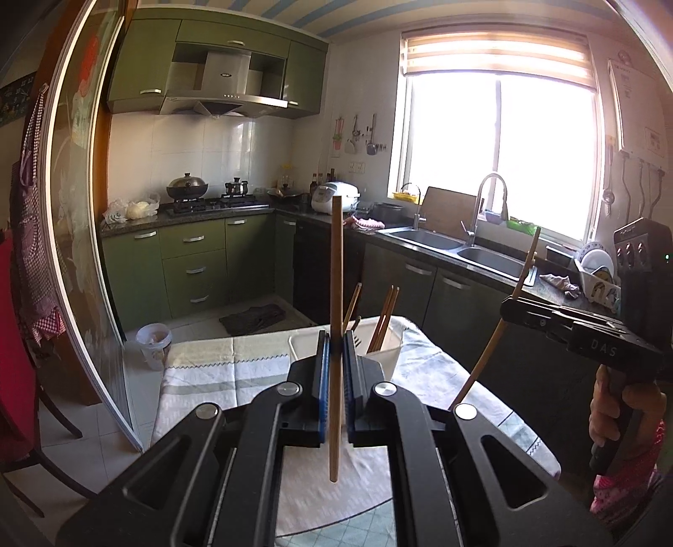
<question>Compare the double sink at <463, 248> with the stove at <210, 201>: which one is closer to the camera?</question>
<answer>double sink</answer>
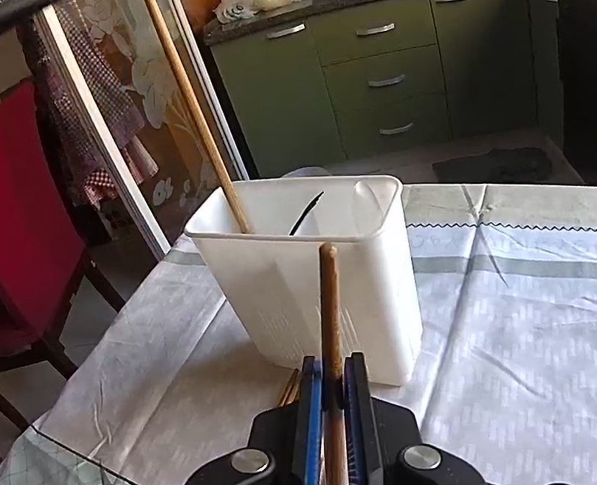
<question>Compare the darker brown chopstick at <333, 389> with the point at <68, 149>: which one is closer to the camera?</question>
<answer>darker brown chopstick at <333, 389></answer>
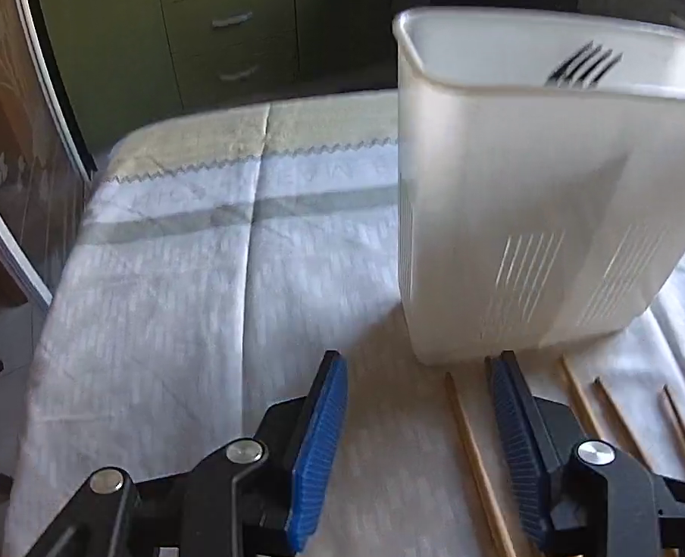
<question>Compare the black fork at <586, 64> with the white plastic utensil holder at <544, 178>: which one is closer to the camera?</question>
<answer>white plastic utensil holder</answer>
